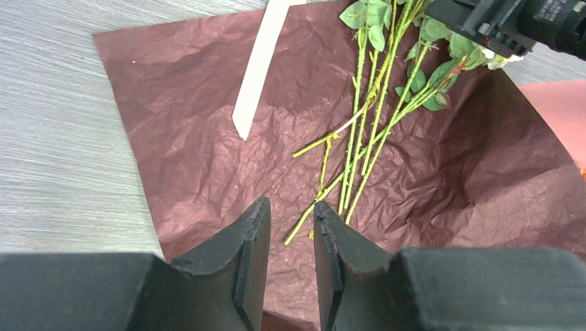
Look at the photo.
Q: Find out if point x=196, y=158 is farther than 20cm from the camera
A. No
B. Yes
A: B
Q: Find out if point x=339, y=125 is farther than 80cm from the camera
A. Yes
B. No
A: B
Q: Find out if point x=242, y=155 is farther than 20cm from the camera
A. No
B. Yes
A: B
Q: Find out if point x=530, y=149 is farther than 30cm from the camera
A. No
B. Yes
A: B
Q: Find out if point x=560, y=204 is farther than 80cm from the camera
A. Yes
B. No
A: B
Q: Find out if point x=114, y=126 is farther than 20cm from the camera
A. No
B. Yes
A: B
